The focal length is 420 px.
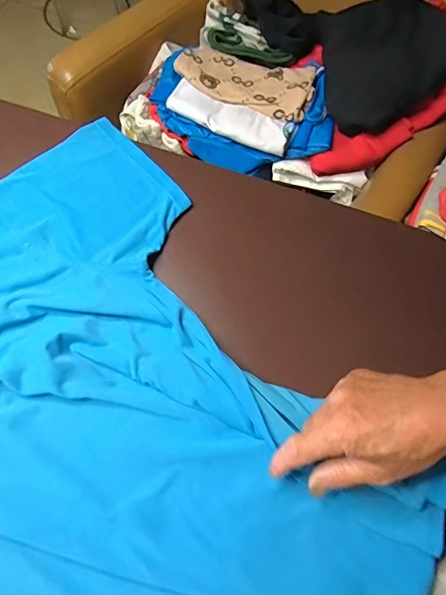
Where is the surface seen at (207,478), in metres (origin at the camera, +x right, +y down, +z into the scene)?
(-0.015, 0.172, 0.402)

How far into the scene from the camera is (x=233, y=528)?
15.24 inches

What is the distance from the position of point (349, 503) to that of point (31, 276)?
1.315 feet

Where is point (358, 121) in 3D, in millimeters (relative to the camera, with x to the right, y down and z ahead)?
(230, -299, 717)

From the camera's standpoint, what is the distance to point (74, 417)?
412 mm

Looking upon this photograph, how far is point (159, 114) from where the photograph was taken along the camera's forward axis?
2.595 feet

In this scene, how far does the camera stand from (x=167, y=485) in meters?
0.395

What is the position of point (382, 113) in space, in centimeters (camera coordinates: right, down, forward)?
(26.9, -31.0, 71.0)

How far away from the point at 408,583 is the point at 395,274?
0.319m

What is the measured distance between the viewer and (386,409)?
0.328 meters

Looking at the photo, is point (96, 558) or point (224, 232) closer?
point (96, 558)

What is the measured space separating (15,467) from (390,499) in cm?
35.1

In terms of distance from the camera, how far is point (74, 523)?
1.241 ft

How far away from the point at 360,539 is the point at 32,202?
50.2 cm

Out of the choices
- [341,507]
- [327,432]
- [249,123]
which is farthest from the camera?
[249,123]

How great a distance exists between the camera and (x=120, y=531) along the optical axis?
0.377 m

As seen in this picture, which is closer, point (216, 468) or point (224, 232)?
point (216, 468)

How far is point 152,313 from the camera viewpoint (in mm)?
448

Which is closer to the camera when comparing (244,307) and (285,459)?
(285,459)

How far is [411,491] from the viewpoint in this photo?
385mm

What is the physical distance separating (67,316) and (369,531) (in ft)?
1.191

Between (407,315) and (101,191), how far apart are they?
15.91 inches

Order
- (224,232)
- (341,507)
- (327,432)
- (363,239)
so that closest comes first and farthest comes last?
(327,432)
(341,507)
(363,239)
(224,232)
